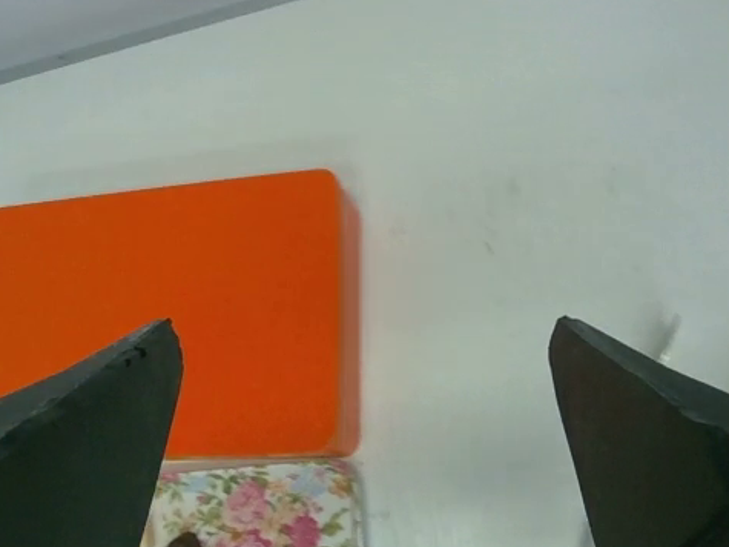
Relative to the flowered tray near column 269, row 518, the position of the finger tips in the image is higher.
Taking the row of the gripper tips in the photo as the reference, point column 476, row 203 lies above it.
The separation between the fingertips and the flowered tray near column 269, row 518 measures 37 cm.
